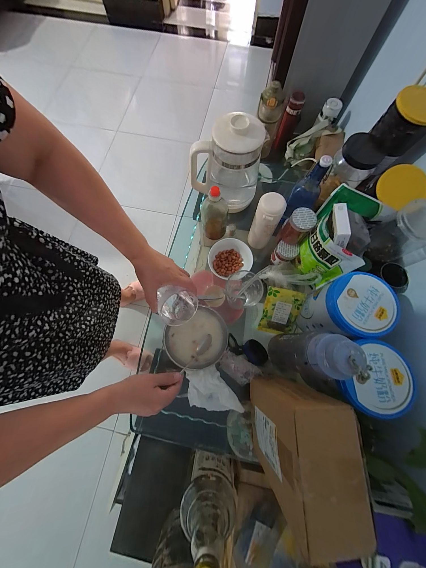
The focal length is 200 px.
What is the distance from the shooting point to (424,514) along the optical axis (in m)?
0.260

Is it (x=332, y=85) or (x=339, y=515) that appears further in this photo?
(x=332, y=85)

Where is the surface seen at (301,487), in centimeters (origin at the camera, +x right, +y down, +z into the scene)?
(10.8, 24.9, 24.5)

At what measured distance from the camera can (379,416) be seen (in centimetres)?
33.4

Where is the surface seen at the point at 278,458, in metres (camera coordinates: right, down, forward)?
(0.101, 0.269, 0.308)

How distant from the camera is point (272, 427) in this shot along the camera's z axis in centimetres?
33.2

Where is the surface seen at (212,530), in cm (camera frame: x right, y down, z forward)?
(-0.1, 51.9, 42.1)

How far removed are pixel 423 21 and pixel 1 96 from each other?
3.775 ft

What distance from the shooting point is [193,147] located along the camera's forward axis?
1.654 feet

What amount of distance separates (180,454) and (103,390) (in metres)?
0.527

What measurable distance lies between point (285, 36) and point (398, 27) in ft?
1.179

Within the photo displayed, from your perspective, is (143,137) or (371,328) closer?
(371,328)

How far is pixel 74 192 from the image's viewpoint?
30.1cm

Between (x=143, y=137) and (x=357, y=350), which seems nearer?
(x=357, y=350)

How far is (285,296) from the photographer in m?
0.511

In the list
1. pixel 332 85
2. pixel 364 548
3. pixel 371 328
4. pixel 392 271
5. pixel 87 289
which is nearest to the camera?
pixel 364 548

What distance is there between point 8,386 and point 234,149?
28.60 inches

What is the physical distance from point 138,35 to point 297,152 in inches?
83.62

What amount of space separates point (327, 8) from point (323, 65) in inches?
5.77

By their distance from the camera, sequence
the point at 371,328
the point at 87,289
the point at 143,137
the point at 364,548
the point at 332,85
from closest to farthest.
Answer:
1. the point at 364,548
2. the point at 371,328
3. the point at 87,289
4. the point at 332,85
5. the point at 143,137

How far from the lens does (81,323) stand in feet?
1.942

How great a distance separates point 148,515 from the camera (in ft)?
2.336

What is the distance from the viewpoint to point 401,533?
10.84 inches
